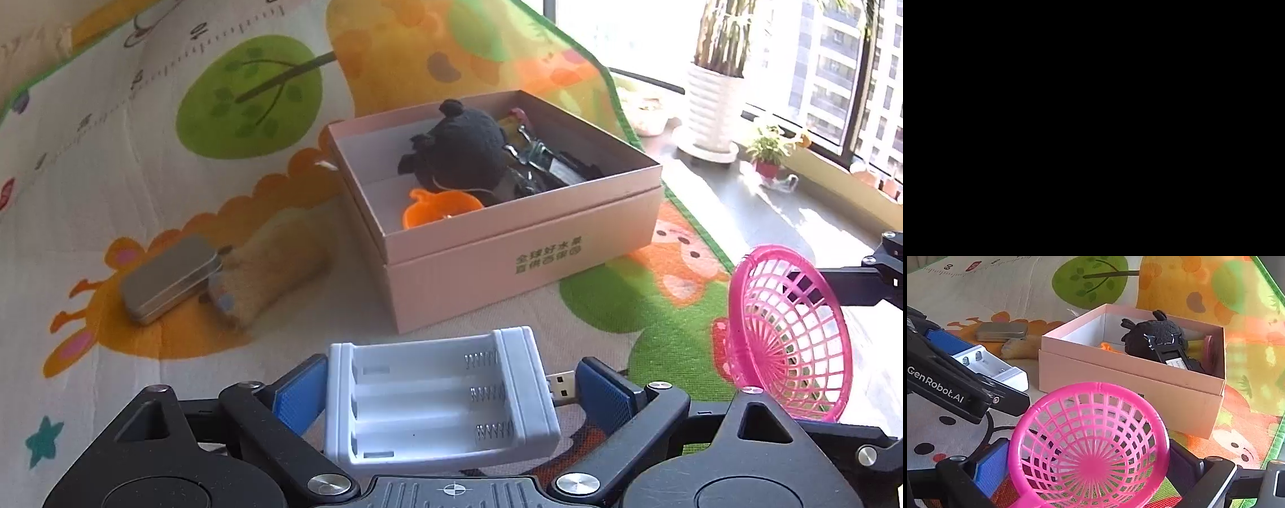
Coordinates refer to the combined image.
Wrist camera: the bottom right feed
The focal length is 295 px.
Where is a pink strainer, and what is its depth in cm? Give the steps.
Location: (1090, 450)
Edges: (1007, 458), (1169, 449)
Span in the image = √((1169 − 1007)² + (458 − 449)²) = 162 px
Actual span ≈ 7.3 cm
Distance = focal length × actual span / span in the image = 295 × 7.3 / 162 = 13.3 cm
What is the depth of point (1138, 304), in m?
0.515
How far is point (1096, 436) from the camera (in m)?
0.140
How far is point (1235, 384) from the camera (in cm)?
39.4
